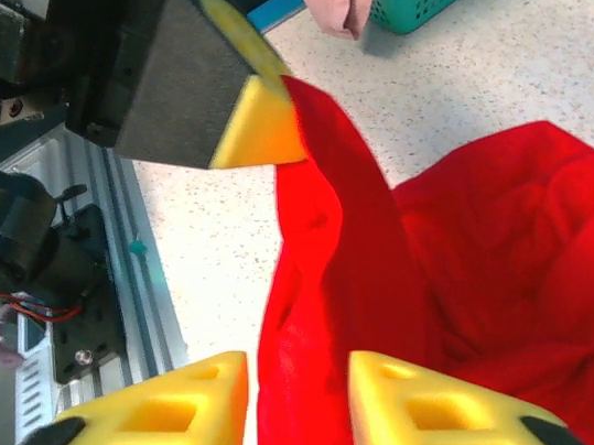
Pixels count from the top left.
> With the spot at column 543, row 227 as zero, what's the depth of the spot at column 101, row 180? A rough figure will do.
Depth difference is 25 cm.
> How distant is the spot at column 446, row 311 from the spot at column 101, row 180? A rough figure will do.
About 44 cm, straight-line.
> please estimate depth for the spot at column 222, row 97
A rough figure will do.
About 13 cm.
